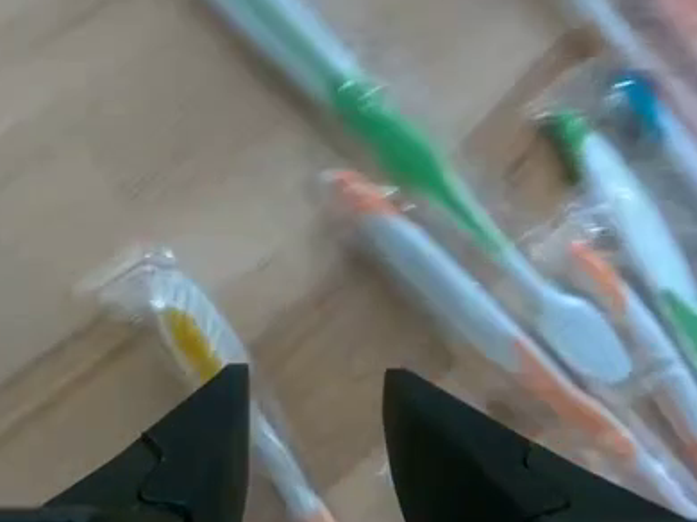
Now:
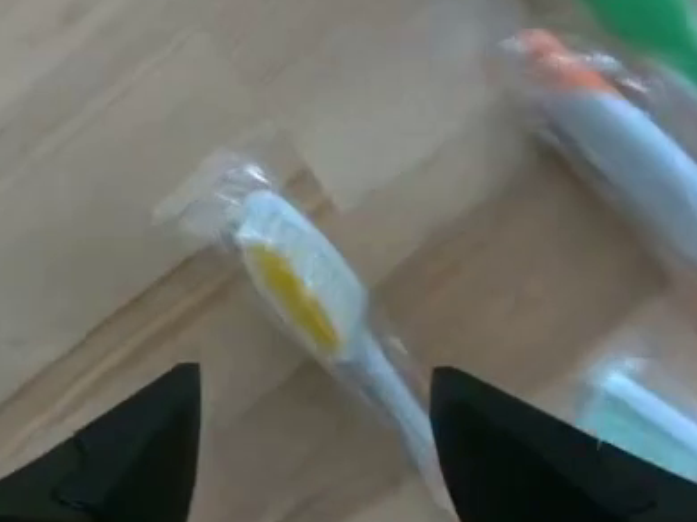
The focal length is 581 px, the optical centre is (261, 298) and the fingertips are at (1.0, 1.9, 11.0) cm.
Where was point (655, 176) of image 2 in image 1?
[435, 275]
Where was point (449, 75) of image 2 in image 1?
[278, 197]
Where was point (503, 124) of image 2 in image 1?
[321, 235]
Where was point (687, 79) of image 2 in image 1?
[445, 210]
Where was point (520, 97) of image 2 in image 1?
[334, 215]
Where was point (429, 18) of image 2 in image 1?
[265, 154]
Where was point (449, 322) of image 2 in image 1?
[299, 390]
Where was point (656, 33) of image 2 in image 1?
[421, 176]
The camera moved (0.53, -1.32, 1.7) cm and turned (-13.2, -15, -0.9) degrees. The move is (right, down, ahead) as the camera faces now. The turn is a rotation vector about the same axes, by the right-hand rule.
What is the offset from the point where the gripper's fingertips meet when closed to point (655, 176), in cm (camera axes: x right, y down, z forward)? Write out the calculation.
In image 1: (435, 275)
Lens distortion: small
Without the rotation = (435, 275) rotated by (13.2, 15, 0.9) degrees = (633, 129)
Parallax in y = 129 − 176 = -47 px
Pixels from centre = 129 − 298 = -169 px
Depth = (focal length × move down − pixels from centre × move ahead) ÷ parallax = (581 × (-1.32) − (-169) × 1.7) ÷ (-47) = (-766.92 − (-287.3)) ÷ (-47) = -479.62 ÷ (-47) = 10.2 cm
Right of the camera = (x − centre x) × depth ÷ focal length = (655 − 261) × 10.2 ÷ 581 = 6.9 cm
Down from the camera = (y − centre y) × depth ÷ focal length = (176 − 298) × 10.2 ÷ 581 = -2.1 cm
Offset = (right, down, depth) − fingertips = (6.9, -2.1, 10.2) − (1.0, 1.9, 11.0) = (5.9, -4.0, -0.8) cm
Is that point where the fingertips would close? no
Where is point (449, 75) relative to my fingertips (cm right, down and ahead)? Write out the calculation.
In image 1: (278, 197)
Lens distortion: small
Without the rotation = (278, 197) rotated by (13.2, 15, 0.9) degrees = (446, 43)
Parallax in y = 43 − 75 = -32 px
Pixels from centre = 43 − 298 = -255 px
Depth = (focal length × move down − pixels from centre × move ahead) ÷ parallax = (581 × (-1.32) − (-255) × 1.7) ÷ (-32) = (-766.92 − (-433.5)) ÷ (-32) = -333.42 ÷ (-32) = 10.4 cm
Right of the camera = (x − centre x) × depth ÷ focal length = (449 − 261) × 10.4 ÷ 581 = 3.4 cm
Down from the camera = (y − centre y) × depth ÷ focal length = (75 − 298) × 10.4 ÷ 581 = -4.0 cm
Offset = (right, down, depth) − fingertips = (3.4, -4.0, 10.4) − (1.0, 1.9, 11.0) = (2.4, -5.9, -0.6) cm
Is that point where the fingertips would close? no
